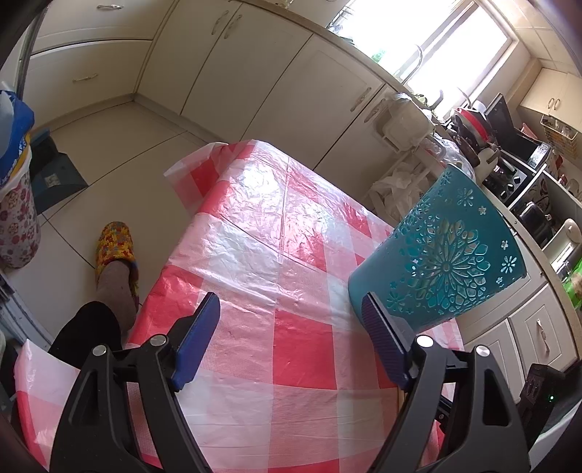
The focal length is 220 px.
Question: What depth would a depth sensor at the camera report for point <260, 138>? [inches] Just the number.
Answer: 39.1

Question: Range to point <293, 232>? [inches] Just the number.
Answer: 9.1

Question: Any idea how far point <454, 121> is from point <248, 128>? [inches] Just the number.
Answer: 48.4

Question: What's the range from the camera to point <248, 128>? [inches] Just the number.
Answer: 38.2

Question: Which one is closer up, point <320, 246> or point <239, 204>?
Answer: point <239, 204>

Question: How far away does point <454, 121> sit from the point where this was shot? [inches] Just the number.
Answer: 37.9

